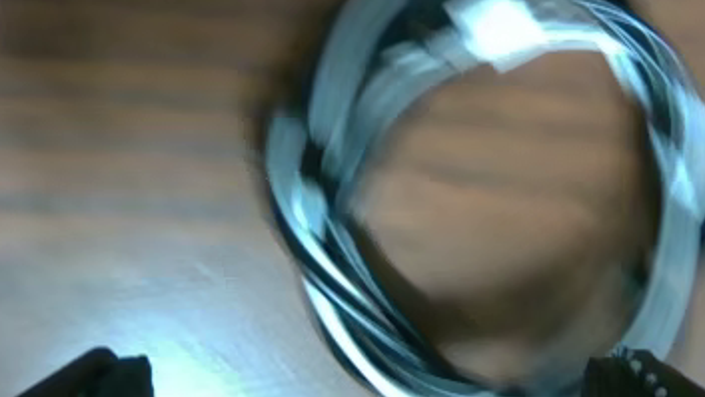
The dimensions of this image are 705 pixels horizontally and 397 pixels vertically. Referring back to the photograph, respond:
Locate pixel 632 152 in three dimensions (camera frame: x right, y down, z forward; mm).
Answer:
(89, -15, 203)

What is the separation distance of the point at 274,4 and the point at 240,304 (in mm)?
77

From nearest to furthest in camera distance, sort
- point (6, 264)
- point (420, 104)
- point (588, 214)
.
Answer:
1. point (6, 264)
2. point (420, 104)
3. point (588, 214)

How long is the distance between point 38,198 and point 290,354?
75mm

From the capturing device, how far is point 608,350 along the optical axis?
214mm

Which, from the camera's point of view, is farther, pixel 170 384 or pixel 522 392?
pixel 522 392

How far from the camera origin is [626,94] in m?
0.199

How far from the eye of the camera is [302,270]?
0.166 meters

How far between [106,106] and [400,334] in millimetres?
95

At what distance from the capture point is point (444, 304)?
190 mm

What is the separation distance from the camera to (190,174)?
161mm

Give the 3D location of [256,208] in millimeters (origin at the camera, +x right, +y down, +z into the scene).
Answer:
(-24, 2, 167)

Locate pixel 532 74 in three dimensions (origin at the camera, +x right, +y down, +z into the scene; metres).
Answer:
(0.053, -0.036, 0.186)

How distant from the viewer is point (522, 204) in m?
0.193

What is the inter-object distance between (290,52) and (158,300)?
0.229ft

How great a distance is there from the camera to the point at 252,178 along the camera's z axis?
16.6cm

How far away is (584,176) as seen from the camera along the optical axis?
19.9cm

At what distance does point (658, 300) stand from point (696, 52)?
0.082 metres

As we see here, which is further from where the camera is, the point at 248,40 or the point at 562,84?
the point at 562,84

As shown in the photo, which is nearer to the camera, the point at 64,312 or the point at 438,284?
the point at 64,312

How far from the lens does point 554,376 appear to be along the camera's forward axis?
0.208 meters

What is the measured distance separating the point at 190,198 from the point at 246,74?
3.4cm

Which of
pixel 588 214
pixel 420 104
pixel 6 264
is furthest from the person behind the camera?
pixel 588 214
